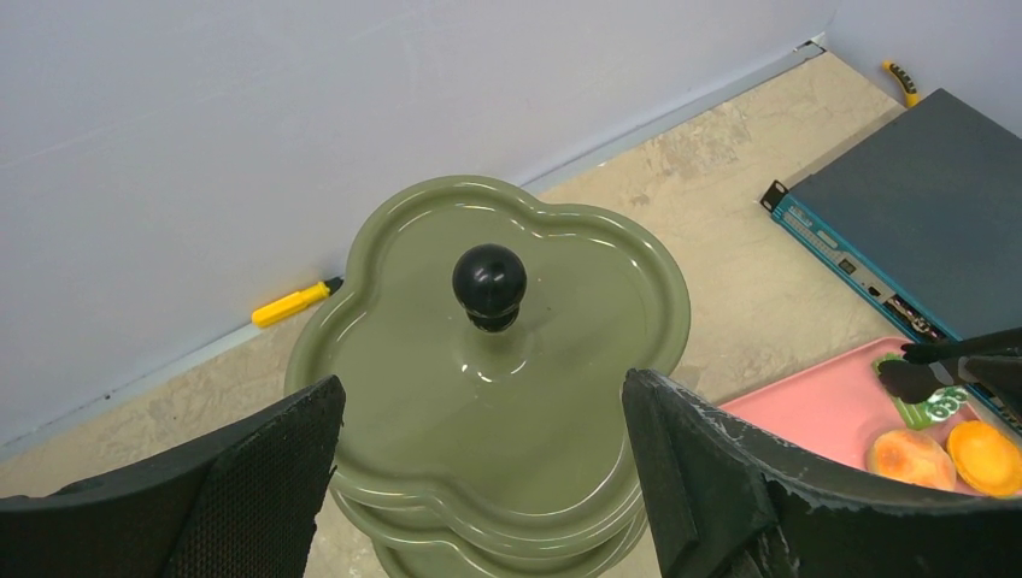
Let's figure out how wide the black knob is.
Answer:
About 1.3 inches
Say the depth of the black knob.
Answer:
About 7.9 inches
